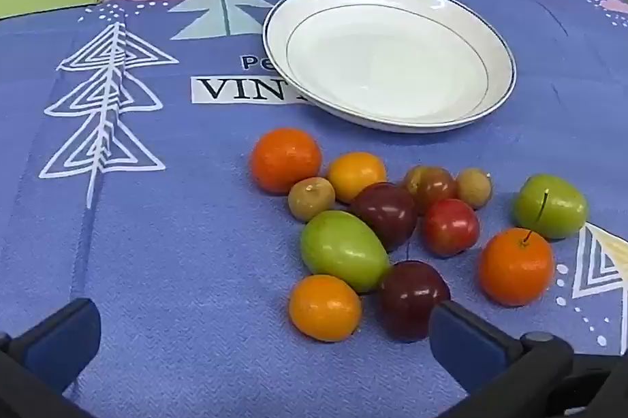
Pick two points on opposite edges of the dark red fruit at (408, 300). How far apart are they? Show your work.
Real size ~ 3.7 cm
Endpoints: (387, 334), (431, 266)
Apparent size = sqrt((431 - 387)**2 + (334 - 266)**2) = 81 px
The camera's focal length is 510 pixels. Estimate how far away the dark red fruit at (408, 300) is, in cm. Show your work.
Depth = focal length * real size / apparent size = 510 * 3.7 / 81 = 23.3 cm
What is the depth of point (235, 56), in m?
0.394
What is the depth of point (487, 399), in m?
0.070
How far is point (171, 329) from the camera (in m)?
0.230
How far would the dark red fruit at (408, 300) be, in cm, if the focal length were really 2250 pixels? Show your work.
Depth = focal length * real size / apparent size = 2250 * 3.7 / 81 = 102.8 cm
